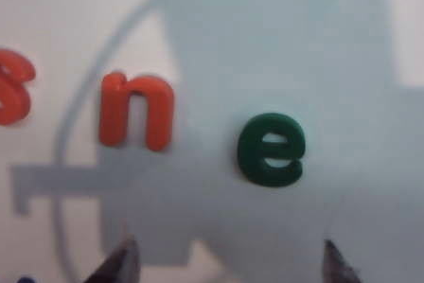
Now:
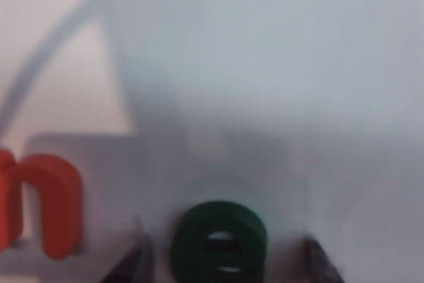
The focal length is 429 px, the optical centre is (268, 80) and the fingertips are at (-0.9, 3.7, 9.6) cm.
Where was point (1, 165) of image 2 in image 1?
[119, 81]
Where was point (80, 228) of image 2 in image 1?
[172, 131]
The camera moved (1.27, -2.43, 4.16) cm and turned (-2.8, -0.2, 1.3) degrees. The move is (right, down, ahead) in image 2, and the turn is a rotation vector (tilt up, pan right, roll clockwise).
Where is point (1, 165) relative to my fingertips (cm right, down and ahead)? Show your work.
Match in image 1: (119, 81)
Lens distortion: small
With the camera's turn undone = (119, 81) rotated by (2.8, 0.2, -1.3) degrees = (120, 63)
Parallax in x = 120 - 1 = 119 px
Pixels from centre = 120 - 268 = -148 px
Depth = (focal length · move right - pixels from centre · move ahead) / parallax = (429 · 1.27 - (-148) · 4.16) / 119 = (544.83 - (-615.68)) / 119 = 1160.51 / 119 = 9.8 cm
Right of the camera = (x - centre x) · depth / focal length = (1 - 268) · 9.8 / 429 = -6.1 cm
Down from the camera = (y - centre y) · depth / focal length = (165 - 80) · 9.8 / 429 = 1.9 cm
Offset = (right, down, depth) - fingertips = (-6.1, 1.9, 9.8) - (-0.9, 3.7, 9.6) = (-5.2, -1.8, 0.2) cm
Between the fingers? no
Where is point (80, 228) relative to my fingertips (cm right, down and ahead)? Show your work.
Match in image 1: (172, 131)
Lens distortion: small
With the camera's turn undone = (172, 131) rotated by (2.8, 0.2, -1.3) degrees = (175, 112)
Parallax in y = 112 - 228 = -116 px
Pixels from centre = 112 - 80 = 32 px
Depth = (focal length · move down - pixels from centre · move ahead) / parallax = (429 · (-2.43) - 32 · 4.16) / (-116) = (-1042.47 - 133.12) / (-116) = -1175.59 / (-116) = 10.1 cm
Right of the camera = (x - centre x) · depth / focal length = (80 - 268) · 10.1 / 429 = -4.4 cm
Down from the camera = (y - centre y) · depth / focal length = (228 - 80) · 10.1 / 429 = 3.5 cm
Offset = (right, down, depth) - fingertips = (-4.4, 3.5, 10.1) - (-0.9, 3.7, 9.6) = (-3.5, -0.2, 0.5) cm
Between the fingers? maybe
